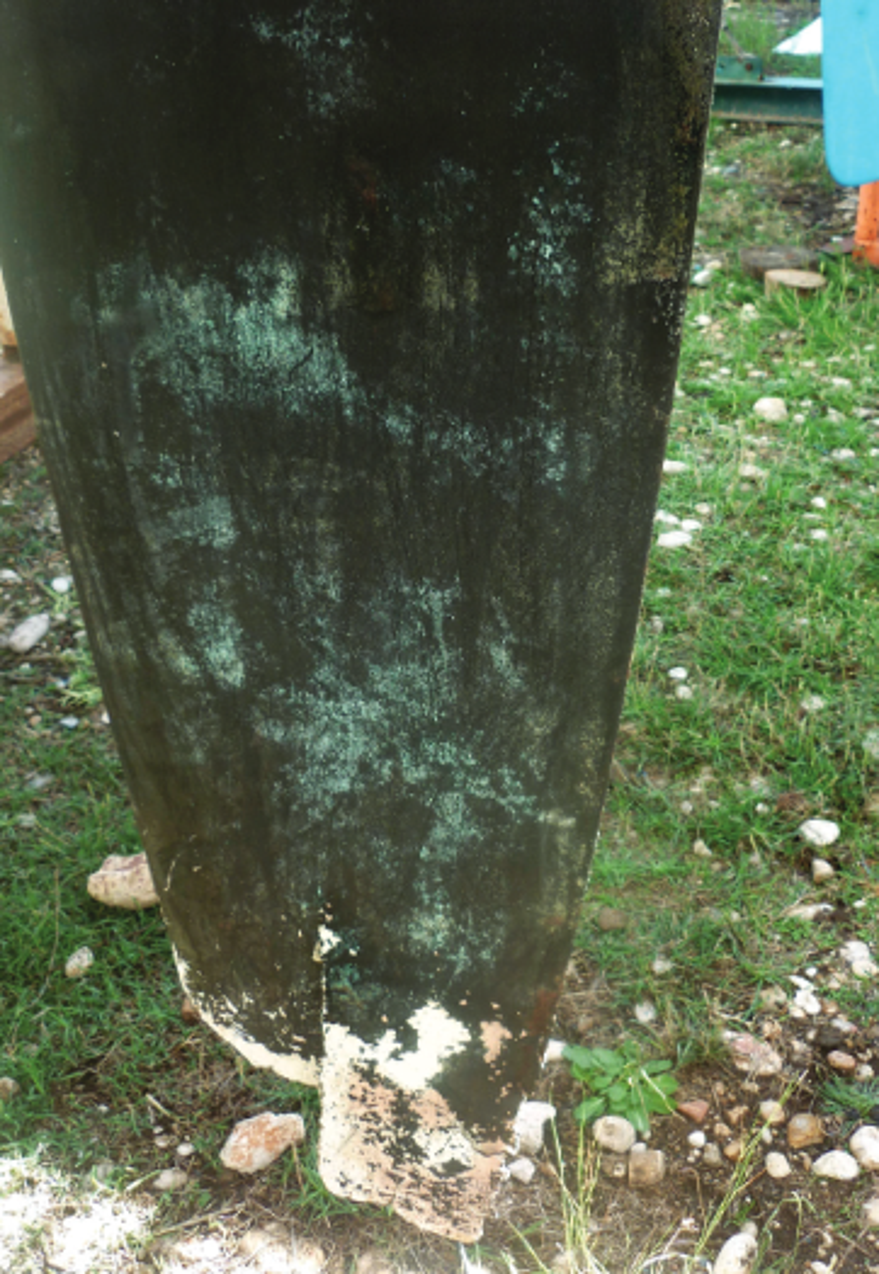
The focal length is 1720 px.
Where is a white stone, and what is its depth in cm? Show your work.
Location: (263, 1141)
Edge pixels: (222, 1161), (302, 1119)
Apparent size = √((302 - 222)² + (1161 - 1119)²) = 90 px
True size ≈ 6.3 cm
Depth = focal length × true size / apparent size = 1720 × 6.3 / 90 = 120.4 cm
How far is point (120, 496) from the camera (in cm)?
96.6
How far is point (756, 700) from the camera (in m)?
1.549
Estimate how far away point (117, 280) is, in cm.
91.2
